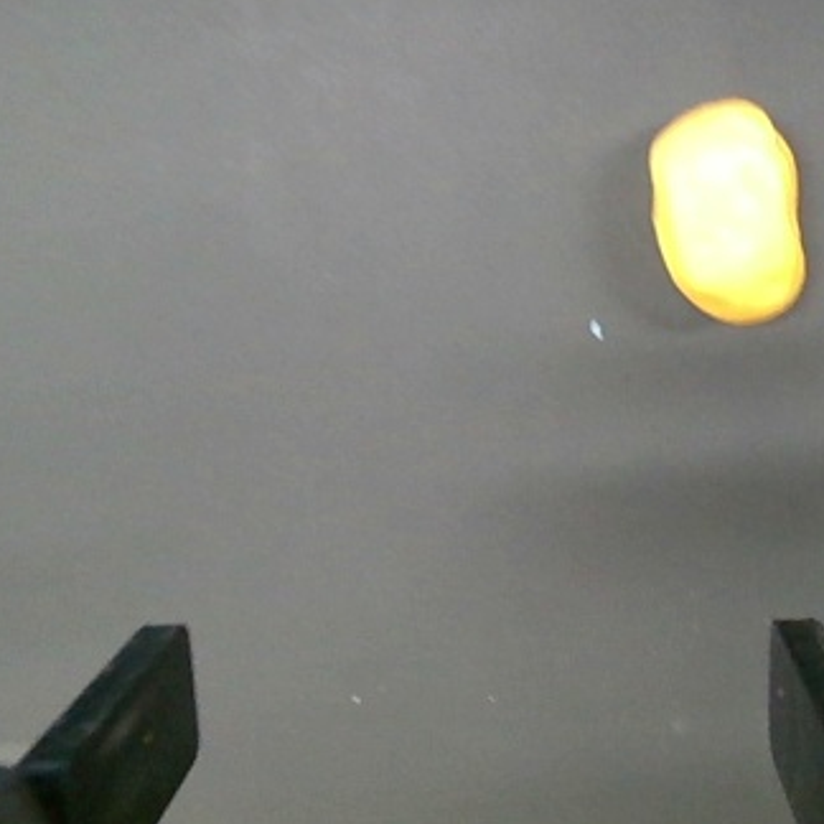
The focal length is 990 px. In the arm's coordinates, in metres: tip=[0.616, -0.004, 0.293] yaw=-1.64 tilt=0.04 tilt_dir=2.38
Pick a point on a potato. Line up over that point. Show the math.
Potato: at (726, 212)
Going straight down, the gripper lands at: (540, 372)
Offset right in the image ≈ 0.078 m
Offset up in the image ≈ 0.073 m
Image right, in the arm's axes = (cos(yaw), sin(yaw)) = (cos(-1.64), sin(-1.64)) = (-0.069, -0.998)
Image up, in the arm's axes = (-sin(yaw), cos(yaw)) = (0.998, -0.069)
Move = offset right × image right + offset up × image up = 0.078 × (-0.069, -0.998) + 0.073 × (0.998, -0.069) = (0.067, -0.083) m
New position = tip + move = (0.616, -0.004) + (0.067, -0.083) = (0.683, -0.087) m
Distance to move = √(0.067² + (-0.083)²) = 0.107 m
Lined up before the move (within 0.02 m)? 0.107 ≥ 0.02, so no
